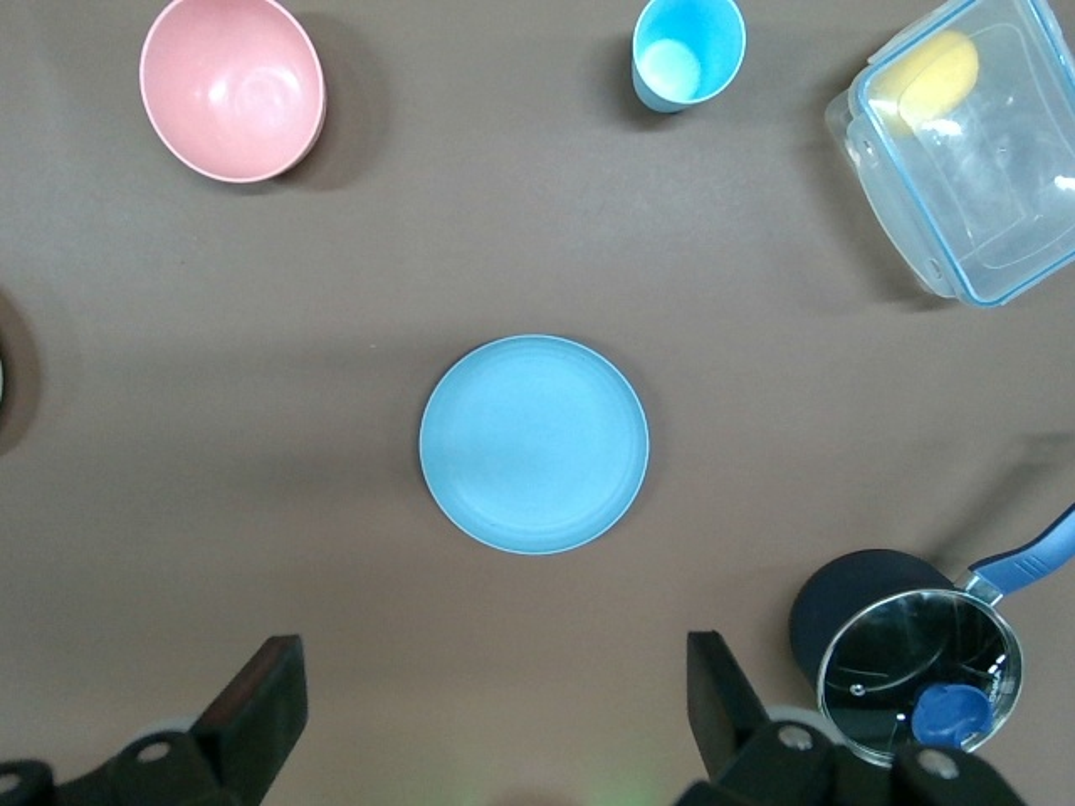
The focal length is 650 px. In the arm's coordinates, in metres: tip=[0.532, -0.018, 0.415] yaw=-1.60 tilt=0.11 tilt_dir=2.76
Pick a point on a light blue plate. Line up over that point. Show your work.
Light blue plate: pixel (534, 437)
Going straight down, the gripper lands at: (542, 372)
Error right in the picture ≈ -0.007 m
Error up in the picture ≈ -0.059 m
Picture right, in the arm's axes = (cos(yaw), sin(yaw)) = (cos(-1.60), sin(-1.60)) = (-0.029, -1.000)
Picture up, in the arm's axes = (-sin(yaw), cos(yaw)) = (1.000, -0.029)
Move = error right · picture right + error up · picture up = -0.007 · (-0.029, -1.000) + (-0.059) · (1.000, -0.029) = (-0.059, 0.009) m
New position = tip + move = (0.532, -0.018) + (-0.059, 0.009) = (0.473, -0.009) m
Distance to move = √((-0.059)² + 0.009²) = 0.060 m
Lined up already (within 0.02 m)? 0.060 ≥ 0.02, so no
